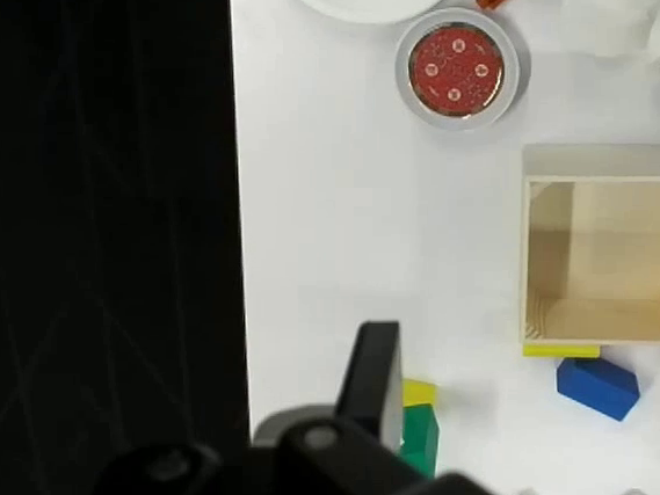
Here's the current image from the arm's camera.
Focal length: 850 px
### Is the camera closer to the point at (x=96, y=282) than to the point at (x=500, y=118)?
No

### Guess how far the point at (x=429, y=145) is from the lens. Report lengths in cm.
The point at (x=429, y=145) lies at roughly 61.1 cm from the camera.

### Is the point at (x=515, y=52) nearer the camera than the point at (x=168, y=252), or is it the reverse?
Of the point at (x=515, y=52) and the point at (x=168, y=252), the camera is closer to the point at (x=515, y=52).

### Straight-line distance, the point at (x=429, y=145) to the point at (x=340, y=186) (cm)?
Taking depth into account, the point at (x=429, y=145) and the point at (x=340, y=186) are 7.4 cm apart.

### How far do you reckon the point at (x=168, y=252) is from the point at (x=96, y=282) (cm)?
The distance separating the point at (x=168, y=252) and the point at (x=96, y=282) is roughly 15.3 cm.

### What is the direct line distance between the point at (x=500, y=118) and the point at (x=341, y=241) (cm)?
As the crow flies, the point at (x=500, y=118) to the point at (x=341, y=241) is 15.6 cm.

